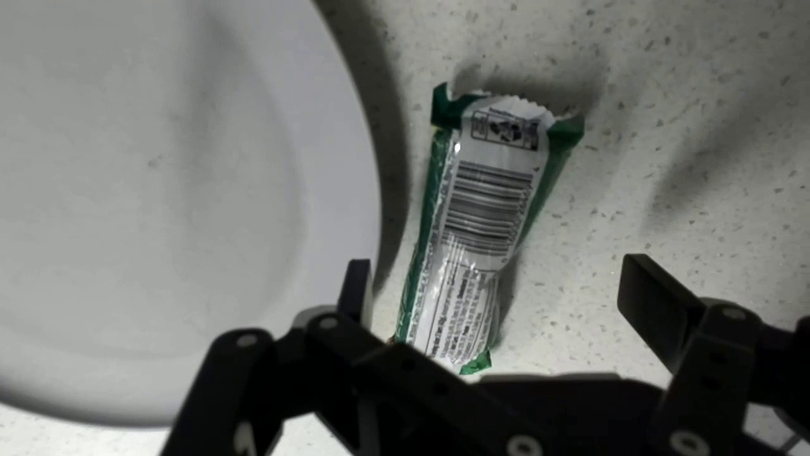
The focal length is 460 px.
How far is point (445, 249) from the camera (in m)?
0.166
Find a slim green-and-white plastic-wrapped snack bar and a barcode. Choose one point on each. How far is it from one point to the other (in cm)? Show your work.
Slim green-and-white plastic-wrapped snack bar: at (502, 147), depth ≈ 14.9 cm
Barcode: at (490, 192), depth ≈ 15.4 cm
Difference in the image plane ≈ 1.4 cm
Depth difference = 15.4 − 14.9 = 0.5 cm
Straight-line distance = √(difference in the image plane² + depth difference²) = √(1.4² + 0.5²) = 1.5 cm
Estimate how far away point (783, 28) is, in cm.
14.9
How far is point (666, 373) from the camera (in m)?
0.224
